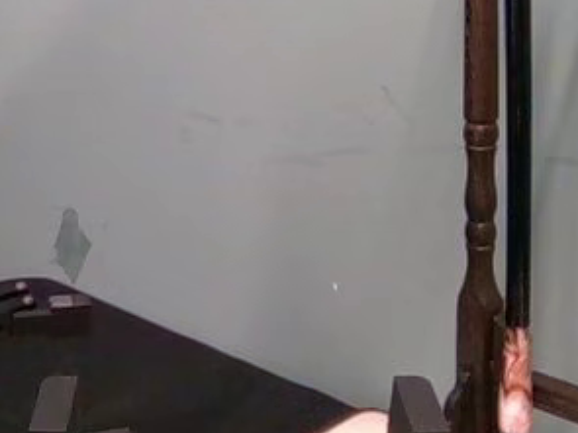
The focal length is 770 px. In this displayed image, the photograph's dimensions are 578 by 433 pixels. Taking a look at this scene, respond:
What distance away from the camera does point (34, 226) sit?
2.491ft

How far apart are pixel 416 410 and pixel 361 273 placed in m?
0.339

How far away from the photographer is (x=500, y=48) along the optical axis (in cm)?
29.2

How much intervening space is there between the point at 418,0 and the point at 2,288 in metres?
0.266

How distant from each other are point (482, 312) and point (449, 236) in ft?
0.450

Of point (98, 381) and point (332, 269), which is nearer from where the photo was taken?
point (332, 269)

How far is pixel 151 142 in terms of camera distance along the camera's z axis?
607 mm

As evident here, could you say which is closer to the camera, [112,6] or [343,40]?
[343,40]

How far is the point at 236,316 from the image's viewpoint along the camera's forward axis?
58.7 centimetres

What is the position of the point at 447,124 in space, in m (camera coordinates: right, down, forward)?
(0.086, -0.051, 0.432)

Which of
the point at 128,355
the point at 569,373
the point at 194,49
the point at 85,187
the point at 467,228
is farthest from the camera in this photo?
the point at 85,187

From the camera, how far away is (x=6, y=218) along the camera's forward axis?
2.602 feet

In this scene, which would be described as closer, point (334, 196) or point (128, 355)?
point (334, 196)

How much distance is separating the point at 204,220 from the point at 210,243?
0.73 inches

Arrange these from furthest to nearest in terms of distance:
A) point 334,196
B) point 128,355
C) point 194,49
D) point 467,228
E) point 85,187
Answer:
point 85,187 > point 128,355 > point 194,49 > point 334,196 > point 467,228

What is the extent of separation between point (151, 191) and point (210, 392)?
174 millimetres

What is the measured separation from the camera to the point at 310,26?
18.95 inches

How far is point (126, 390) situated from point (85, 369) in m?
0.049

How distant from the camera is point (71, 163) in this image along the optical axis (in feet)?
2.266

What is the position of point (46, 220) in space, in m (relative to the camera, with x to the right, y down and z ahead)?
(-0.239, 0.004, 0.742)

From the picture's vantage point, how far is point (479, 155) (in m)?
0.302

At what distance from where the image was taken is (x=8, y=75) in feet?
2.388

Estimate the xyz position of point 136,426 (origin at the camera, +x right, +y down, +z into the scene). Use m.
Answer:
(-0.098, 0.134, 0.496)
